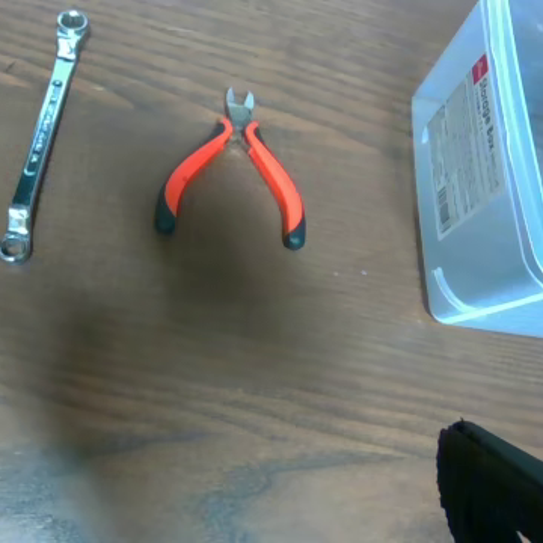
Operator: To widen the gap between the pliers seen at 237,121 and the white label seen at 462,133 by nudging only the white label seen at 462,133, which side of the white label seen at 462,133 do you touch, right or left, in the camera's view?
Options: left | right
Robot: left
Operator: If the white label seen at 462,133 were pushed sideways toward the image's middle, would it go left or right?
Options: right | left
Robot: left
Operator: If the wrench seen at 70,44 and the pliers seen at 237,121 were packed into a tray keeping their left-to-right order from the photo, which end would the pliers seen at 237,121 go in, left or right?
Options: left | right
Robot: right
Operator: Which direction, right or left, do you sweep the wrench seen at 70,44 to get it farther from the gripper, as the camera sees it?
Options: right | left
Robot: left
